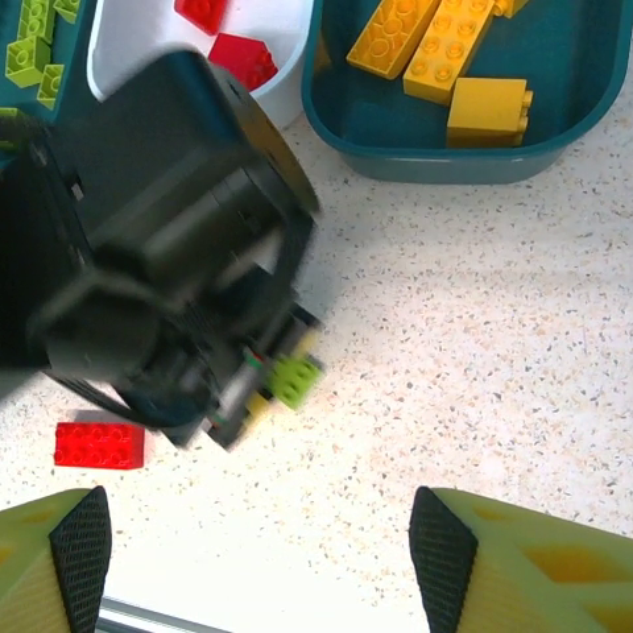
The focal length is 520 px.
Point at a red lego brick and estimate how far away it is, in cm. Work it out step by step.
Position in the image: (114, 447)
Endpoints: (56, 444), (143, 447)
Size in pixels = sqrt((143 - 56)**2 + (447 - 444)**2) = 87 px
Physical size ~ 6.5 cm
Distance from the camera = focal length * physical size / size in pixels = 520 * 6.5 / 87 = 38.9 cm
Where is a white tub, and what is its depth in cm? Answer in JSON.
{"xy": [132, 29], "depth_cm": 39.8}
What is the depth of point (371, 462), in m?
0.320
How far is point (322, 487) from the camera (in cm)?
32.7
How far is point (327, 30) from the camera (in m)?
0.319
